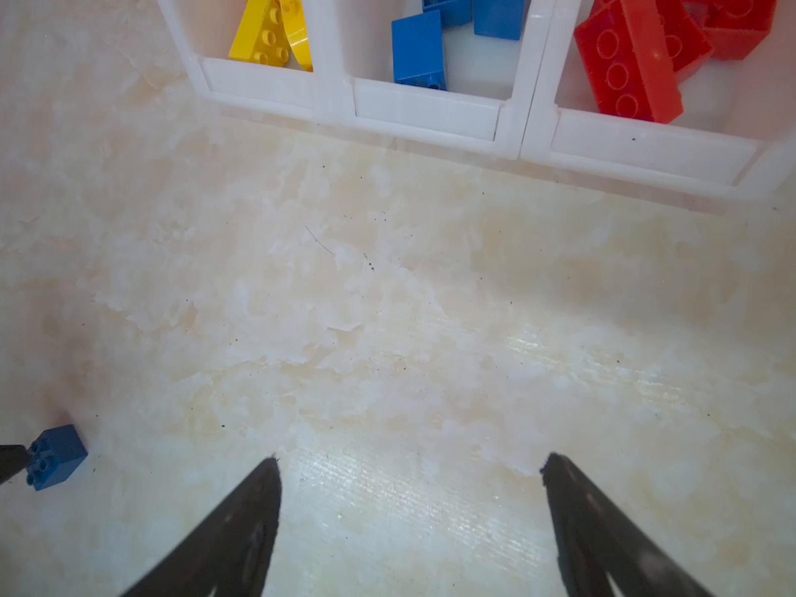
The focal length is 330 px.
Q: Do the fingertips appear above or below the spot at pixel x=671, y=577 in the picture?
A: above
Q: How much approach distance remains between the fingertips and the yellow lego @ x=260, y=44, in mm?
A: 230 millimetres
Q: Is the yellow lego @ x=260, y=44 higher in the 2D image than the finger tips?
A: yes
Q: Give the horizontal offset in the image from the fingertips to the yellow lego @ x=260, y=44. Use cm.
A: left by 10.7 centimetres
